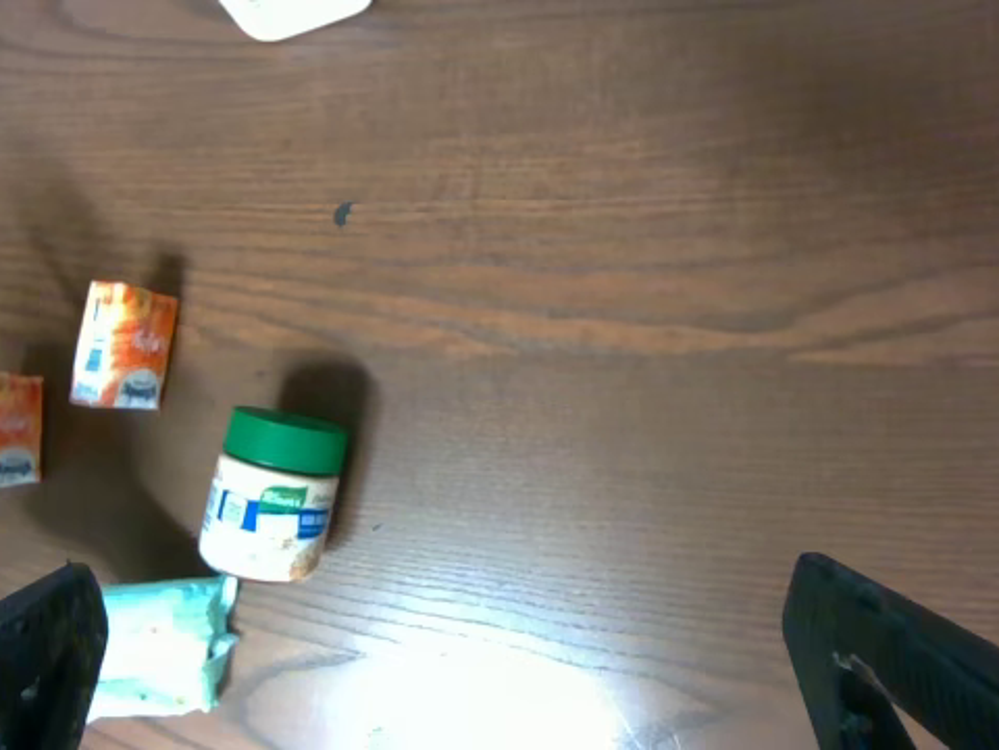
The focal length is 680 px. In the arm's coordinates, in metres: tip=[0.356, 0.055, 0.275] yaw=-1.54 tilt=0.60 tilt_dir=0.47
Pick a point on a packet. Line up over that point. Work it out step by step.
Packet: at (121, 355)
Going straight down, the gripper lands at: (579, 491)
Gap right in the image: about -0.264 m
Gap up in the image: about 0.076 m
Image right, in the arm's axes = (cos(yaw), sin(yaw)) = (cos(-1.54), sin(-1.54)) = (0.031, -1.000)
Image up, in the arm's axes = (-sin(yaw), cos(yaw)) = (1.000, 0.031)
Move = gap right * image right + gap up * image up = -0.264 * (0.031, -1.000) + 0.076 * (1.000, 0.031) = (0.068, 0.266) m
New position = tip + move = (0.356, 0.055) + (0.068, 0.266) = (0.424, 0.321) m
Distance to move = sqrt(0.068^2 + 0.266^2) = 0.275 m
Lined up before moving (within 0.02 m)? 0.275 >= 0.02, so no
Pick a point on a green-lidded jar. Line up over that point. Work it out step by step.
Green-lidded jar: at (284, 448)
Going straight down, the gripper lands at: (579, 491)
Gap right in the image: about -0.144 m
Gap up in the image: about 0.021 m
Image right, in the arm's axes = (cos(yaw), sin(yaw)) = (cos(-1.54), sin(-1.54)) = (0.031, -1.000)
Image up, in the arm's axes = (-sin(yaw), cos(yaw)) = (1.000, 0.031)
Move = gap right * image right + gap up * image up = -0.144 * (0.031, -1.000) + 0.021 * (1.000, 0.031) = (0.017, 0.145) m
New position = tip + move = (0.356, 0.055) + (0.017, 0.145) = (0.373, 0.200) m
Distance to move = sqrt(0.017^2 + 0.145^2) = 0.146 m
Lined up before moving (within 0.02 m)? 0.146 >= 0.02, so no
